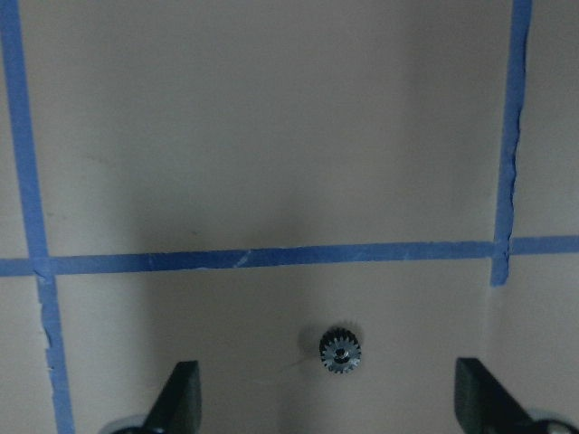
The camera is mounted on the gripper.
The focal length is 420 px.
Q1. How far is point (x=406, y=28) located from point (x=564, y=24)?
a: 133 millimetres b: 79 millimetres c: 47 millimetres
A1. b: 79 millimetres

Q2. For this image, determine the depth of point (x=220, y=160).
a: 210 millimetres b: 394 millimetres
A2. a: 210 millimetres

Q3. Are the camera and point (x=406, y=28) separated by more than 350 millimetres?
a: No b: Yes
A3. a: No

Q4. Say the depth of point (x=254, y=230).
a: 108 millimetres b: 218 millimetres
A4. b: 218 millimetres

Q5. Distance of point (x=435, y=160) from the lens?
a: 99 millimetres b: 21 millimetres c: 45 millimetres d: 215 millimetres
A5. d: 215 millimetres

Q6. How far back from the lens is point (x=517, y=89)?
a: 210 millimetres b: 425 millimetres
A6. a: 210 millimetres

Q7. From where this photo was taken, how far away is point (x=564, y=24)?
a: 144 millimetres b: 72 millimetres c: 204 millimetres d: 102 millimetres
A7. c: 204 millimetres

